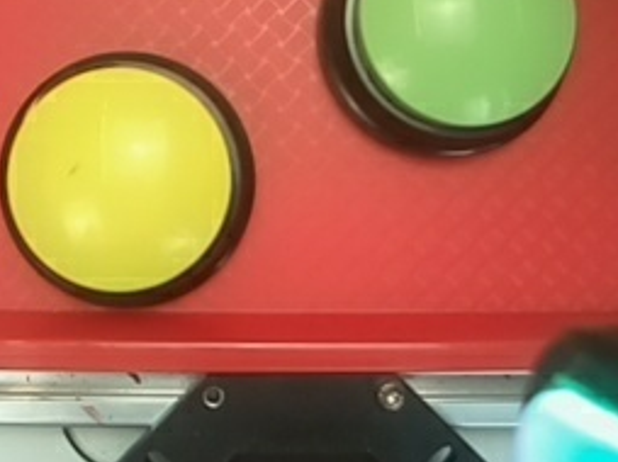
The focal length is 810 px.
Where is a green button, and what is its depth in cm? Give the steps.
Position in the image: (461, 15)
Edges: (349, 18), (575, 18)
Span in the image = 575 - 349 = 226 px
True span ≈ 7.2 cm
Depth = focal length × true span / span in the image = 810 × 7.2 / 226 = 25.8 cm
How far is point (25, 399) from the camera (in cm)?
27.7
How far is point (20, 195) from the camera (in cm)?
24.8
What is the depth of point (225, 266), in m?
0.28
